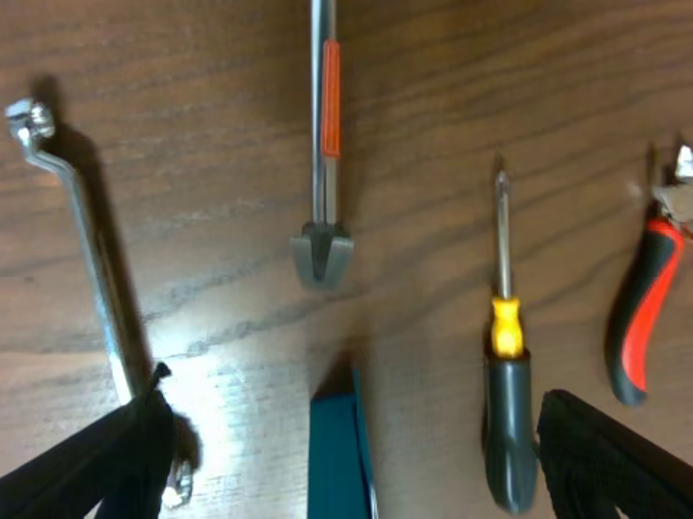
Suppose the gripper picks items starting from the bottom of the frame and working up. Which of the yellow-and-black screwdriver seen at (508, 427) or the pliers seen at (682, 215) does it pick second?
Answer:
the pliers
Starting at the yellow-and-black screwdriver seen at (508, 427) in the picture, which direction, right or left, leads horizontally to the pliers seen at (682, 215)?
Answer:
right
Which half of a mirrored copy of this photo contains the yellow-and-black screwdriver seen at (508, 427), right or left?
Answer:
left
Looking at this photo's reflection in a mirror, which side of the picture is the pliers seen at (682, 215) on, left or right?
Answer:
left
